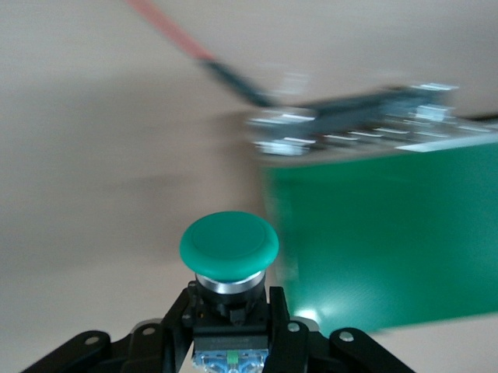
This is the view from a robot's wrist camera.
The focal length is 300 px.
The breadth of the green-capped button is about 1.6 in.
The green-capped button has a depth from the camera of 4.7 in.
